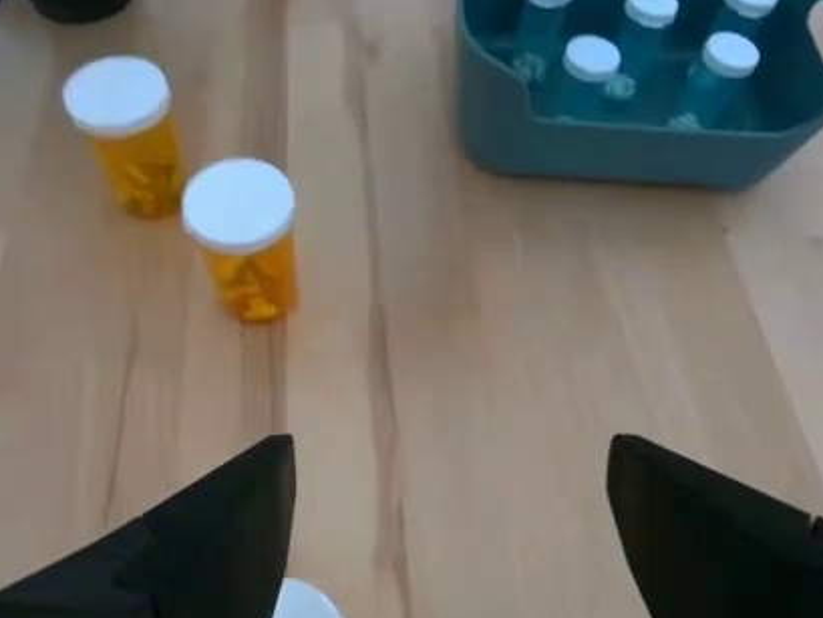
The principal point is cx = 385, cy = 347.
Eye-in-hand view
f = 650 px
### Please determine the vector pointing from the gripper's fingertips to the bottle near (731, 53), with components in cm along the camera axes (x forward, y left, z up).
21.4, -16.2, 16.6

